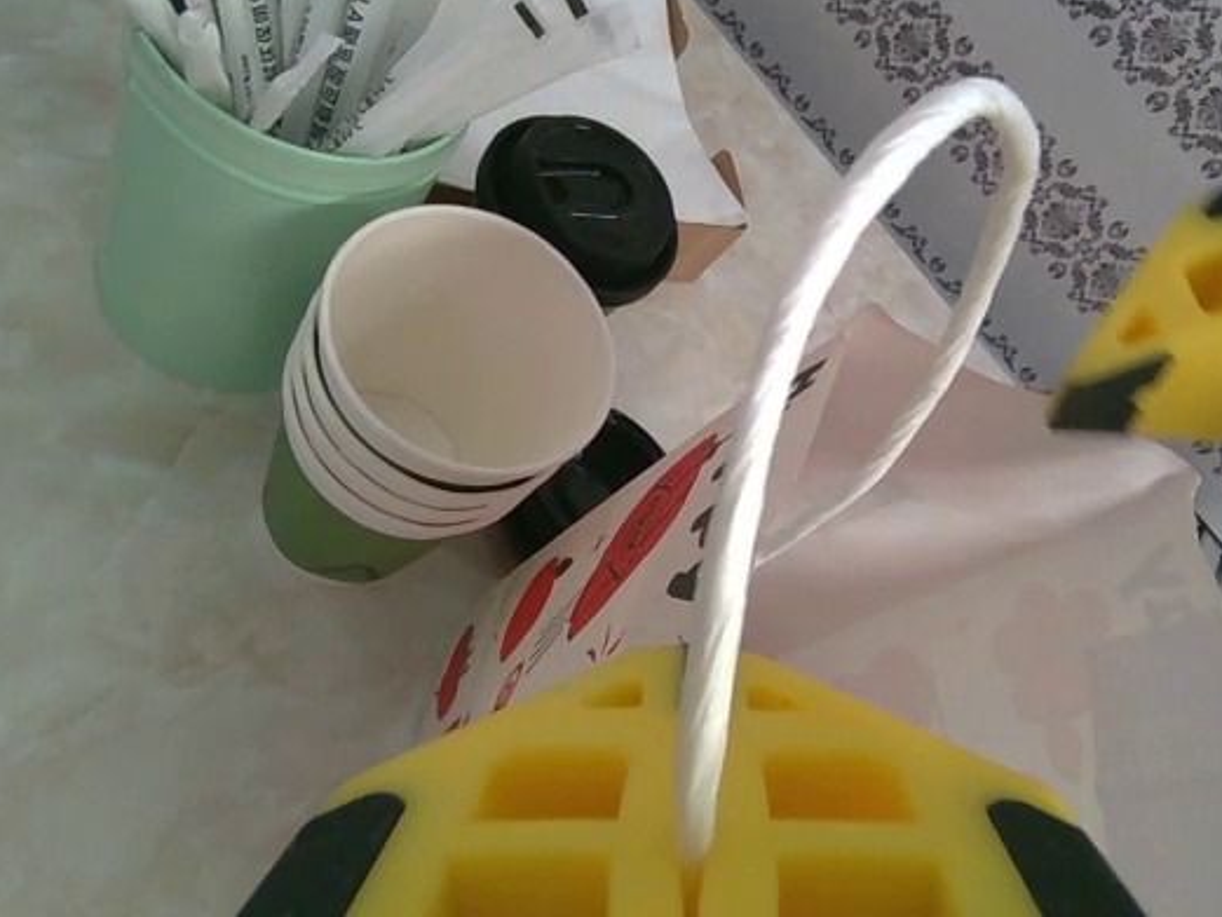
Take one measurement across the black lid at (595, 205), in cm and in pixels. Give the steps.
True span ≈ 8.7 cm
Opposite edges: (502, 131), (671, 266)
Span in pixels = √((671 − 502)² + (266 − 131)²) = 216 px
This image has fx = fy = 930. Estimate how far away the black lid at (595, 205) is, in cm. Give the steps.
Depth = focal length × true span / span in pixels = 930 × 8.7 / 216 = 37.5 cm
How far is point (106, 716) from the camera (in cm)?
30.5
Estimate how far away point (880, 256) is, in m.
0.679
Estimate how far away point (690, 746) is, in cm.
6.9
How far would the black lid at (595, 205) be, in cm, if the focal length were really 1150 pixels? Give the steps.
Depth = focal length × true span / span in pixels = 1150 × 8.7 / 216 = 46.3 cm
